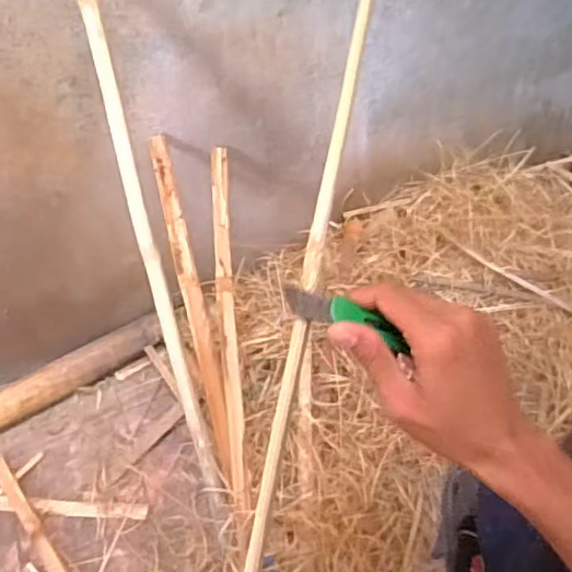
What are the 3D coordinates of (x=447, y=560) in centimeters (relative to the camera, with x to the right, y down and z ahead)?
(24.2, 40.2, 94.6)

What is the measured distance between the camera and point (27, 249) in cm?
98.9

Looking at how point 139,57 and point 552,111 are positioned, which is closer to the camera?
point 139,57

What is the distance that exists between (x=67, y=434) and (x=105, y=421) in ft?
0.217

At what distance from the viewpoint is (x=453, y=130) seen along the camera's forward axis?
1149 millimetres

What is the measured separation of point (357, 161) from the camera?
3.755ft

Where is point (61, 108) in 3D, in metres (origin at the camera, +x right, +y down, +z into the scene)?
(-0.296, -0.238, 0.836)

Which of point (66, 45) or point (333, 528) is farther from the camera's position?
point (333, 528)

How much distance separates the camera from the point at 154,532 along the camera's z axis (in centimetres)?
100.4

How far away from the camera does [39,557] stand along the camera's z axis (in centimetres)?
100.4

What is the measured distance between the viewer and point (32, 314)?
1.103 meters

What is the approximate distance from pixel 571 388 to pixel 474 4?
64.3 cm

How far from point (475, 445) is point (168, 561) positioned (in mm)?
724

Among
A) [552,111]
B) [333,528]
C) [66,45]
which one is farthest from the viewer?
[552,111]

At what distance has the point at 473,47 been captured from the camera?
103.1 centimetres

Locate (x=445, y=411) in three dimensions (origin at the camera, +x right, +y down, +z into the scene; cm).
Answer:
(9.6, 7.4, 37.5)

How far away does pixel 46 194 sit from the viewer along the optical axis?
91.4 centimetres

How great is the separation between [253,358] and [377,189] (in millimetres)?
407

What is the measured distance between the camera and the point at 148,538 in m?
0.999

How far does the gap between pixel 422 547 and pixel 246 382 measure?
382 mm

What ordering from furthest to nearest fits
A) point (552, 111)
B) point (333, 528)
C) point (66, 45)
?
point (552, 111) → point (333, 528) → point (66, 45)

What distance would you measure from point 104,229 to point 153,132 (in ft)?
0.603

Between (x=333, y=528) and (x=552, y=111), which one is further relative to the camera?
(x=552, y=111)
